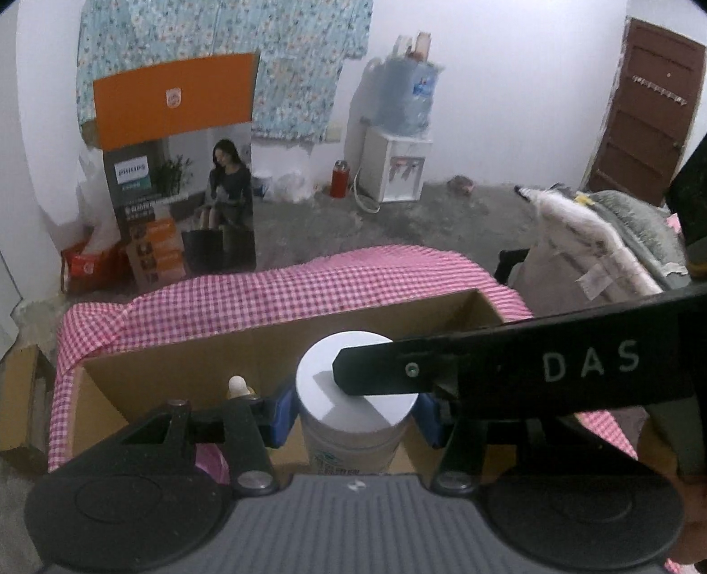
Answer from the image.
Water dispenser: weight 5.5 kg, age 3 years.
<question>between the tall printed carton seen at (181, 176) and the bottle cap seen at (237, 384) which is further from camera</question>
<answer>Probably the tall printed carton.</answer>
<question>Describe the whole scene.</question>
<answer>A black gripper holds a white-topped container over an open cardboard box, which rests on a pink and white checked cloth. Behind it are a tall printed carton with an orange top, a floral curtain and a water dispenser with a large bottle on top. The room has white walls, a grey floor and a brown door on the right.</answer>
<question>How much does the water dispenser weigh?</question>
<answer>5.5 kg</answer>
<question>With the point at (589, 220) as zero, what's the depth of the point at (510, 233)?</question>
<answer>The point at (510, 233) is farther by 107.8 centimeters.</answer>
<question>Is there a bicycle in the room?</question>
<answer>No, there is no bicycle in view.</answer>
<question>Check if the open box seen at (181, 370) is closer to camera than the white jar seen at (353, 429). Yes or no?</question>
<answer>No</answer>
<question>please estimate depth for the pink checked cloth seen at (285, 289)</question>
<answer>38.8 centimeters, roughly.</answer>
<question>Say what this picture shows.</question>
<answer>It shows a black gripper grasping a container with a white top above an open cardboard box in a plain room.</answer>
